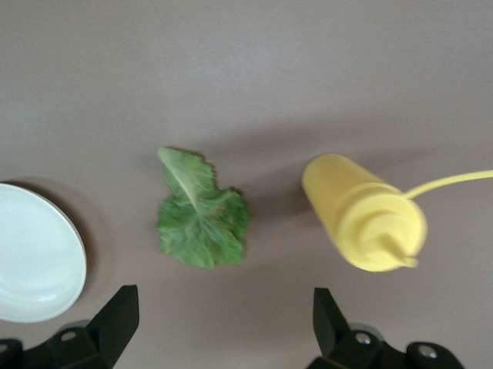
To narrow the gap between the lettuce and the yellow squeeze bottle at (367, 222) by nudging only the yellow squeeze bottle at (367, 222), which side of the yellow squeeze bottle at (367, 222) do you touch, right or left, in the camera's view? Right
Scanning sideways across the image, starting from which edge, left or right, would the yellow squeeze bottle at (367, 222) turn up later? Left
Judging sizes from this photo as if everything were the same distance away, would you overestimate or underestimate the size of the yellow squeeze bottle at (367, 222) relative to the lettuce? Overestimate
Which would a lidar pulse from the camera bounce back from sooner: the yellow squeeze bottle at (367, 222) or the lettuce? The yellow squeeze bottle
Which side of the gripper, from the camera's view, would a correct description put the lettuce on, left or right? Left
